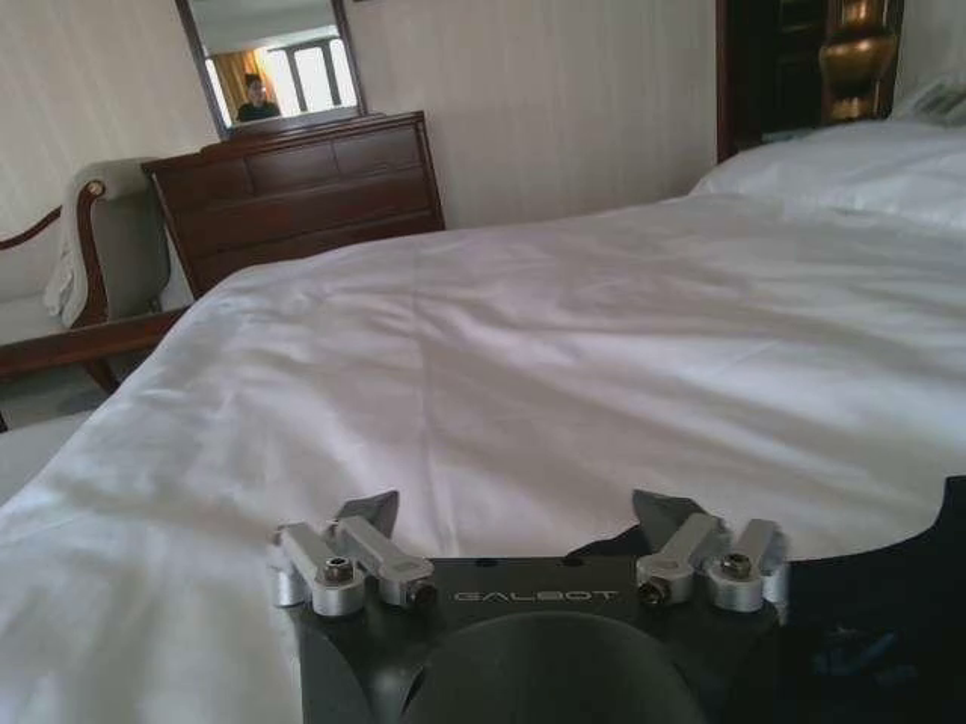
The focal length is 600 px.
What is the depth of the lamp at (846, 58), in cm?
180.9
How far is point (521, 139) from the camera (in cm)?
305.3
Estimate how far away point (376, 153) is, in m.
2.520
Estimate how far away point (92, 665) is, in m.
0.306
